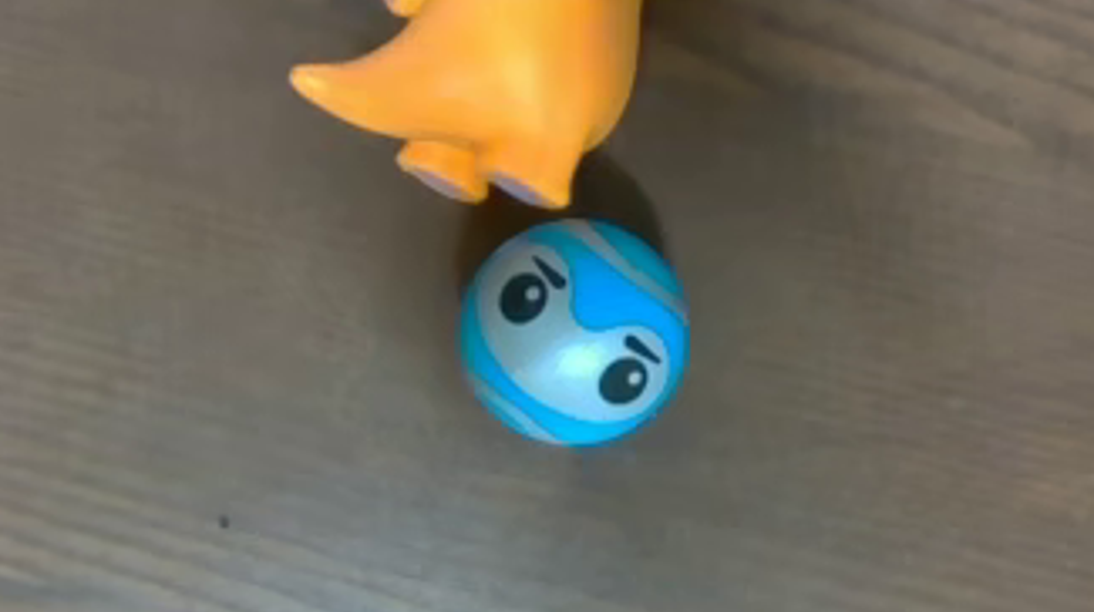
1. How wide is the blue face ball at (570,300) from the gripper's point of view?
approx. 5.4 centimeters
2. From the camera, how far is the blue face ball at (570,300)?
approx. 25.8 centimeters
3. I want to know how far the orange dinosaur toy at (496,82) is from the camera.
approx. 26.5 centimeters
